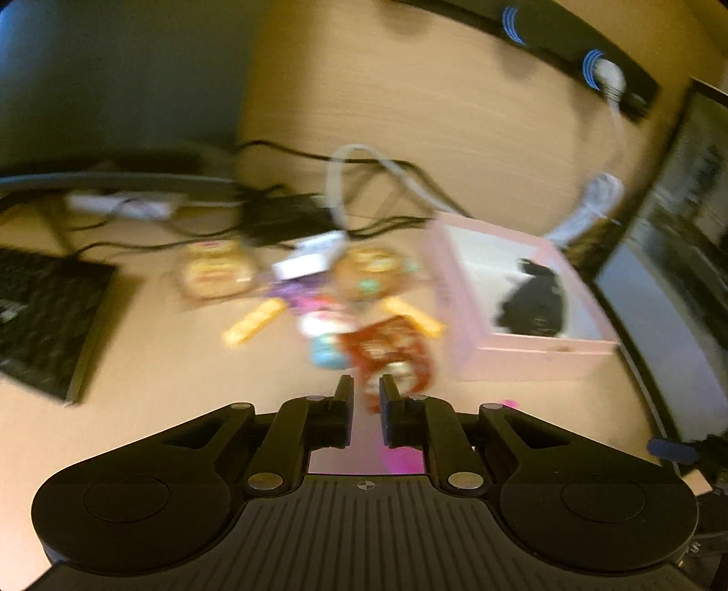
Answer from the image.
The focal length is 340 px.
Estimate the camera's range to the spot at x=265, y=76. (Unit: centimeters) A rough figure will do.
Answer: 33 cm
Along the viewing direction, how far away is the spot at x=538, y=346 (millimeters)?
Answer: 290 mm
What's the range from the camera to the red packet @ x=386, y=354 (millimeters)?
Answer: 289 mm
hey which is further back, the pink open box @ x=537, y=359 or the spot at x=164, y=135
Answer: the pink open box @ x=537, y=359
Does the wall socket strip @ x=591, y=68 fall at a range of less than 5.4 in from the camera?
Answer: no
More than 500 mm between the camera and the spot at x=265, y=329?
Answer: no
